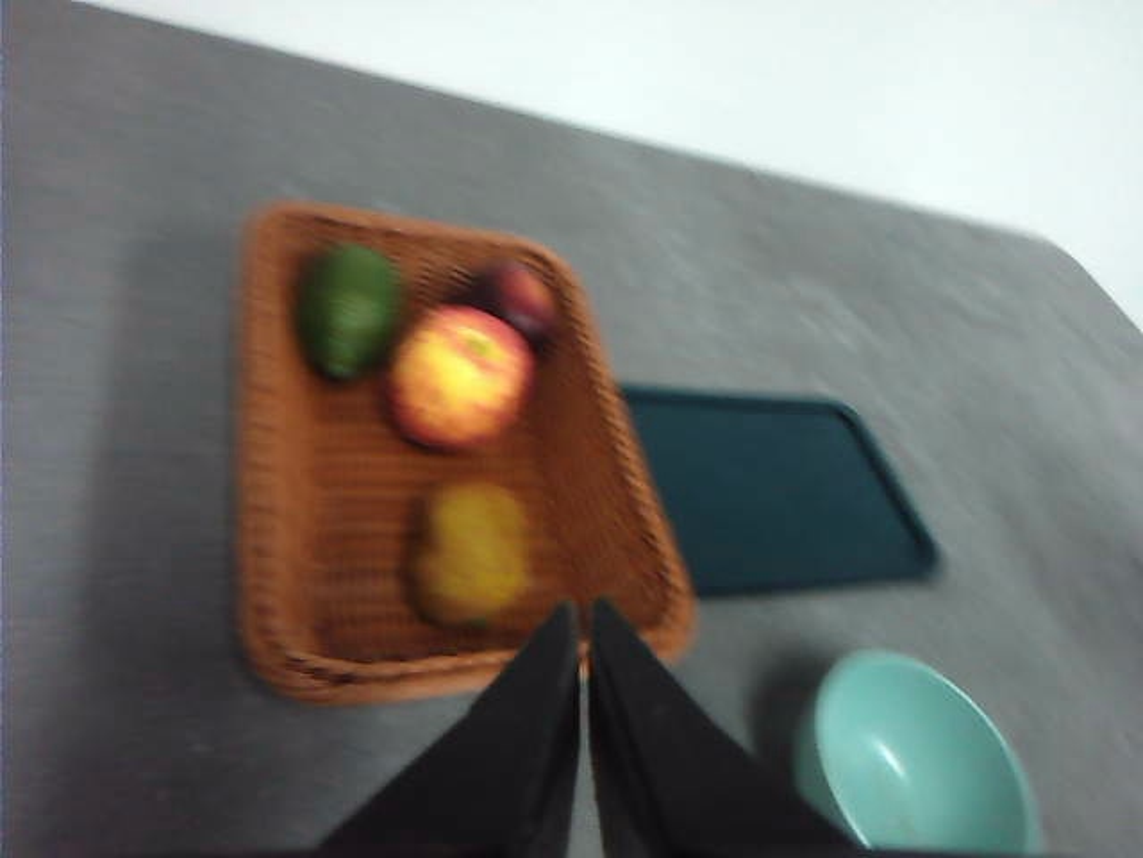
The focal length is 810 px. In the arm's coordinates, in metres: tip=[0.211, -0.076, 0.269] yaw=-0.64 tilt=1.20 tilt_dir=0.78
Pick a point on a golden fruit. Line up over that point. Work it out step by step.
Golden fruit: at (474, 549)
Going straight down, the gripper lands: below the picture
Gap right in the picture ≈ 0.015 m
Gap up in the picture ≈ 0.158 m
Picture right, in the arm's axes = (cos(yaw), sin(yaw)) = (cos(-0.64), sin(-0.64)) = (0.802, -0.597)
Picture up, in the arm's axes = (-sin(yaw), cos(yaw)) = (0.597, 0.802)
Move = gap right * picture right + gap up * picture up = 0.015 * (0.802, -0.597) + 0.158 * (0.597, 0.802) = (0.106, 0.118) m
New position = tip + move = (0.211, -0.076) + (0.106, 0.118) = (0.317, 0.042) m
Length of the move = sqrt(0.106^2 + 0.118^2) = 0.159 m
Lined up to begin with (within 0.02 m)? 0.159 >= 0.02, so no
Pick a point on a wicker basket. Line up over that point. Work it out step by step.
Wicker basket: at (284, 538)
Going straight down, the gripper lands: below the picture
Gap right in the picture ≈ -0.064 m
Gap up in the picture ≈ 0.144 m
Picture right, in the arm's axes = (cos(yaw), sin(yaw)) = (cos(-0.64), sin(-0.64)) = (0.802, -0.597)
Picture up, in the arm's axes = (-sin(yaw), cos(yaw)) = (0.597, 0.802)
Move = gap right * picture right + gap up * picture up = -0.064 * (0.802, -0.597) + 0.144 * (0.597, 0.802) = (0.035, 0.154) m
New position = tip + move = (0.211, -0.076) + (0.035, 0.154) = (0.246, 0.078) m
Length of the move = sqrt(0.035^2 + 0.154^2) = 0.158 m
Lined up to begin with (within 0.02 m)? 0.158 >= 0.02, so no
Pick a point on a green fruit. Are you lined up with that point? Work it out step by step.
Green fruit: at (349, 308)
Going straight down, the gripper lands: below the picture
Gap right in the picture ≈ -0.069 m
Gap up in the picture ≈ 0.283 m
Picture right, in the arm's axes = (cos(yaw), sin(yaw)) = (cos(-0.64), sin(-0.64)) = (0.802, -0.597)
Picture up, in the arm's axes = (-sin(yaw), cos(yaw)) = (0.597, 0.802)
Move = gap right * picture right + gap up * picture up = -0.069 * (0.802, -0.597) + 0.283 * (0.597, 0.802) = (0.114, 0.268) m
New position = tip + move = (0.211, -0.076) + (0.114, 0.268) = (0.325, 0.192) m
Length of the move = sqrt(0.114^2 + 0.268^2) = 0.291 m
Lined up (within 0.02 m)? 0.291 >= 0.02, so no
